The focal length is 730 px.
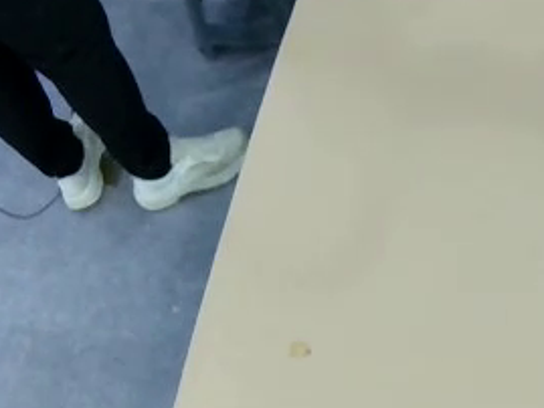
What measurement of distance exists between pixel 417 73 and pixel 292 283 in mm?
255

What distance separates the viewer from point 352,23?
2.594 ft

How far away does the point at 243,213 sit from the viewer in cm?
71.2

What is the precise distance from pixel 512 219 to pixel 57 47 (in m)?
0.965

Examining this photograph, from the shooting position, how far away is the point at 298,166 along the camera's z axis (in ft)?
2.366

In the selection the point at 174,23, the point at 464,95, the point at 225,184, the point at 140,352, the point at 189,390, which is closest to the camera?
the point at 189,390

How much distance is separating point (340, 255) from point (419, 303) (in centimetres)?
8.7

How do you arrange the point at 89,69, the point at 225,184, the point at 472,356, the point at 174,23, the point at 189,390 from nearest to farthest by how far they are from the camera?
the point at 472,356, the point at 189,390, the point at 89,69, the point at 225,184, the point at 174,23

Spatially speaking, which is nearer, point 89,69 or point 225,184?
point 89,69

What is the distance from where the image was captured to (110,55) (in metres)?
1.426

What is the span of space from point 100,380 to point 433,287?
3.954ft

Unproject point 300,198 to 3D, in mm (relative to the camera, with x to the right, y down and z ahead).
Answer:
(27, -5, 703)

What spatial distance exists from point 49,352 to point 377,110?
1.267 metres

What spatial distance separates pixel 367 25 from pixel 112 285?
1.154 m

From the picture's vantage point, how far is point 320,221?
27.05 inches

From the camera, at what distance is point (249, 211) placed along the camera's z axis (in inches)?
28.04

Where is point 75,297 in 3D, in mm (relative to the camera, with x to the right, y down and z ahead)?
(-489, 222, 1766)

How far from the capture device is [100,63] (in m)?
1.403

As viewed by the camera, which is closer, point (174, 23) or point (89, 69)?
point (89, 69)

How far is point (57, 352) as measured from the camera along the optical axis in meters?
1.713

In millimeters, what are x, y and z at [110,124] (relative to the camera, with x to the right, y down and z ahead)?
(-344, -170, 1529)

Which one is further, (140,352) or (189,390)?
(140,352)

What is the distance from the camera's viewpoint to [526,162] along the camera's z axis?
2.173 ft
